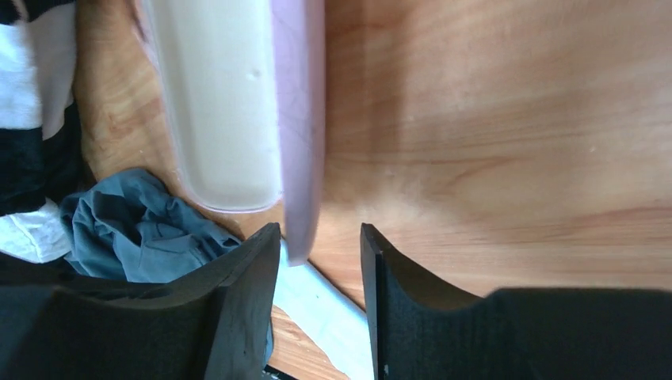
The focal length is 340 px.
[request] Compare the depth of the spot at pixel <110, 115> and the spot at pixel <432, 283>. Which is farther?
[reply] the spot at pixel <110, 115>
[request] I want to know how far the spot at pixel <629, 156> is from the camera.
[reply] 102 mm
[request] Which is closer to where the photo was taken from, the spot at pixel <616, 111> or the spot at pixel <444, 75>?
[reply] the spot at pixel <616, 111>
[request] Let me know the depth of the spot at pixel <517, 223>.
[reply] 131 mm
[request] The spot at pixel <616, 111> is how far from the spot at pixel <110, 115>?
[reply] 406 mm
